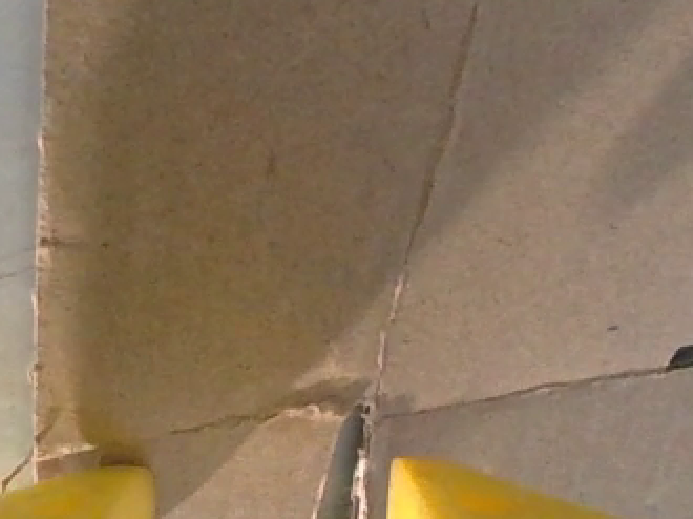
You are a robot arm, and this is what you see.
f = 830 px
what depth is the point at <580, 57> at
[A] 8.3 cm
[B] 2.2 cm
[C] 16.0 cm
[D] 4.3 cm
[A]
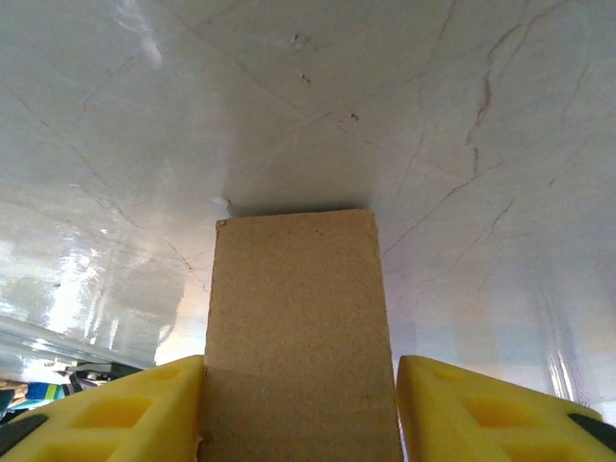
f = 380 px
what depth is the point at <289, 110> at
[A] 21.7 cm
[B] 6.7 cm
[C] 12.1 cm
[B]
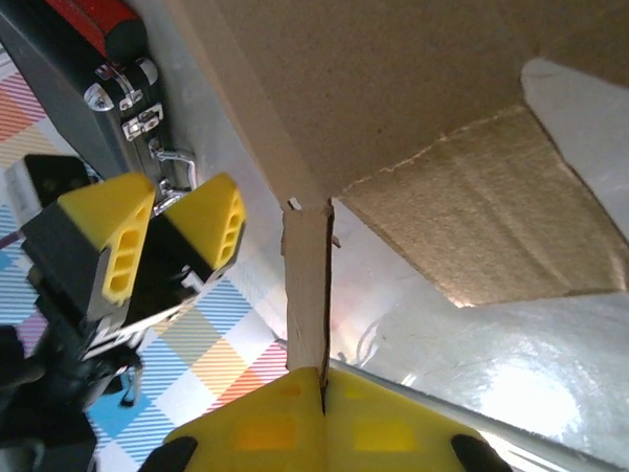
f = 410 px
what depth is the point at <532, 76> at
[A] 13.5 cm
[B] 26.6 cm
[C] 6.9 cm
[A]
